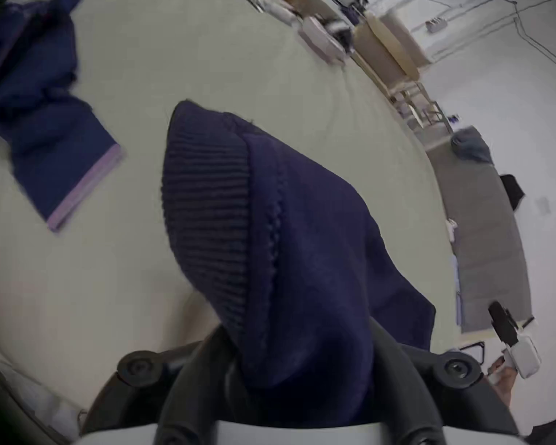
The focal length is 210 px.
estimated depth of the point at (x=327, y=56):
470 mm
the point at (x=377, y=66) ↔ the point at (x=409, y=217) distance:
1173 mm
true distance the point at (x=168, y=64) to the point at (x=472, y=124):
3302 mm
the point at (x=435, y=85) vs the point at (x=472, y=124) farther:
the point at (x=435, y=85)
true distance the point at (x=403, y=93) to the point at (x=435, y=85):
956 mm
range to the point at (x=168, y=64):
195 mm
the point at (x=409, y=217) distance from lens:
453 mm
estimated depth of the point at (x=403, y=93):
2266 mm
